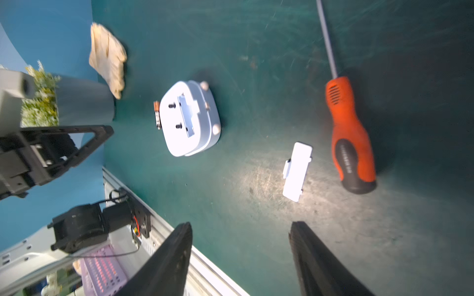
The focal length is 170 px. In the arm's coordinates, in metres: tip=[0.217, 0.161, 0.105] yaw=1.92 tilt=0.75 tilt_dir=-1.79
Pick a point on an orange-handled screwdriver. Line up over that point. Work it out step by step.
Orange-handled screwdriver: pixel (353, 156)
Going straight down, the gripper lands at: (301, 185)
Gap right in the picture ≈ 0.043 m
Gap up in the picture ≈ 0.036 m
Picture right, in the arm's axes = (cos(yaw), sin(yaw)) = (cos(1.92), sin(1.92)) = (-0.342, 0.940)
Picture up, in the arm's axes = (-sin(yaw), cos(yaw)) = (-0.940, -0.342)
Move = gap right · picture right + gap up · picture up = 0.043 · (-0.342, 0.940) + 0.036 · (-0.940, -0.342) = (-0.049, 0.028) m
Goal = tip + move = (0.217, 0.161) + (-0.049, 0.028) = (0.168, 0.189) m
Length of the move = √((-0.049)² + 0.028²) = 0.056 m
Already lined up (within 0.02 m)? 0.056 ≥ 0.02, so no
